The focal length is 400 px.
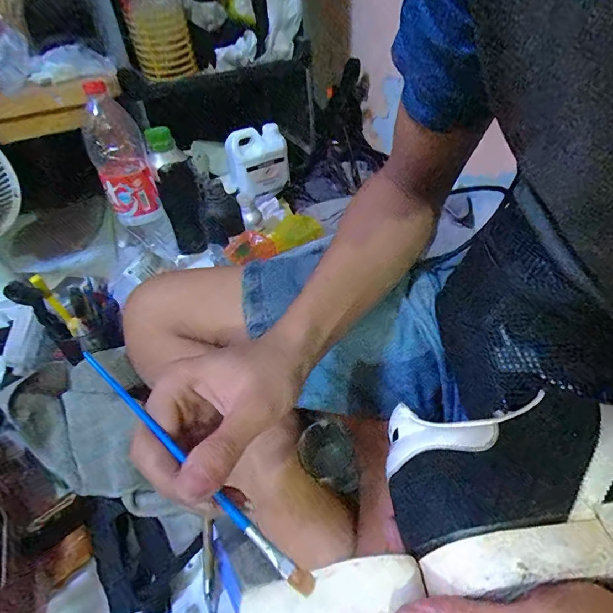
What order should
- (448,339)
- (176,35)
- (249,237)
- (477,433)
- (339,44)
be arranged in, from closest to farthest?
(477,433)
(448,339)
(249,237)
(176,35)
(339,44)

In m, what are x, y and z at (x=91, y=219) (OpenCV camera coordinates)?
(-0.514, -0.208, 0.948)

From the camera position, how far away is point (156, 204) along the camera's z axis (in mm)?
681

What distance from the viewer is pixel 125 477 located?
1.293 feet

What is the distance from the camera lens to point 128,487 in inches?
15.48

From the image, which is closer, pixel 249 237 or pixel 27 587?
pixel 27 587

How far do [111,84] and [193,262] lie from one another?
327 mm

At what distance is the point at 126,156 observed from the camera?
62.4 centimetres

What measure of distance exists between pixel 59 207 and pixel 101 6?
1.347 feet

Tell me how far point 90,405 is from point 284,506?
0.240m

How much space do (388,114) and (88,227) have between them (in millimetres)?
752

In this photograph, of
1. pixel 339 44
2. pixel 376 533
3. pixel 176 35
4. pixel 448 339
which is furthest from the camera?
pixel 339 44

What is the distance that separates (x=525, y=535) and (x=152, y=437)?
178 mm

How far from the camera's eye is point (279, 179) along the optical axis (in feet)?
2.918

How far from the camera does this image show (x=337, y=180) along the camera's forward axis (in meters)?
0.907

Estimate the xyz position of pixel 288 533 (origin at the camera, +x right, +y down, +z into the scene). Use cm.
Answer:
(-1.5, 18.6, 32.4)

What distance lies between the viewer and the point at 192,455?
192mm

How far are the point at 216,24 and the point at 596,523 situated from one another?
1019 millimetres

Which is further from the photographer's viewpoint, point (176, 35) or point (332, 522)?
point (176, 35)

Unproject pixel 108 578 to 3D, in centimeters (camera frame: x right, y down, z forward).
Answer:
(-18.8, 25.8, 37.6)

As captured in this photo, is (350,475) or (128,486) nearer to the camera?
(350,475)

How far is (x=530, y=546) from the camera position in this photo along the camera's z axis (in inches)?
6.44

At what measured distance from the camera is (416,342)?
0.365m
